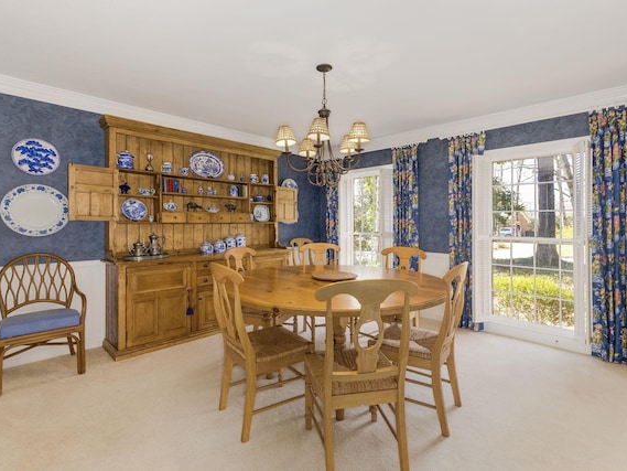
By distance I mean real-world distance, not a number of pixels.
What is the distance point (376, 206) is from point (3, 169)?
448cm

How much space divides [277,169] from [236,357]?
3.40m

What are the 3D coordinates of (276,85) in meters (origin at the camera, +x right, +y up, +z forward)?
(-0.35, 1.38, 3.04)

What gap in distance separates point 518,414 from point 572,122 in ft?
9.68

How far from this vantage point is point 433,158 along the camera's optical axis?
176 inches

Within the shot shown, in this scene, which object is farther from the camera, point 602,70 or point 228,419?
point 602,70

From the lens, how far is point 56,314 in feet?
9.22

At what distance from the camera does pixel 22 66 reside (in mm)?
2714

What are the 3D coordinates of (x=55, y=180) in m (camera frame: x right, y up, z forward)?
(-2.53, 0.54, 3.22)

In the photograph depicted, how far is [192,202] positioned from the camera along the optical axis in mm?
4175

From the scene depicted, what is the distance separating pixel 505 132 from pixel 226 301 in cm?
370

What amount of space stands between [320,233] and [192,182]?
2517 millimetres

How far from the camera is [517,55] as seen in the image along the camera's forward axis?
8.36 ft

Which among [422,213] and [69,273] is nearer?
[69,273]

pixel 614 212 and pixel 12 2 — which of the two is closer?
pixel 12 2

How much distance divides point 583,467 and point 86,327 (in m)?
4.19

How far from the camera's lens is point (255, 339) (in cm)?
235

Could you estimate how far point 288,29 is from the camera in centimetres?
219

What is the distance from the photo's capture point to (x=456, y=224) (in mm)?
4178

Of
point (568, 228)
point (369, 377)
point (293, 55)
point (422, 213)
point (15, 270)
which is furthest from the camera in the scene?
point (422, 213)

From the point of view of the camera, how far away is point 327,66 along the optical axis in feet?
8.69

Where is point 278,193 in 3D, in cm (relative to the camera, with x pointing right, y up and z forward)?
(-54, 63, 497)

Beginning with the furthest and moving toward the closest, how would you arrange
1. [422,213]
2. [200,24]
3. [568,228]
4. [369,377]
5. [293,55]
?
[422,213]
[568,228]
[293,55]
[200,24]
[369,377]
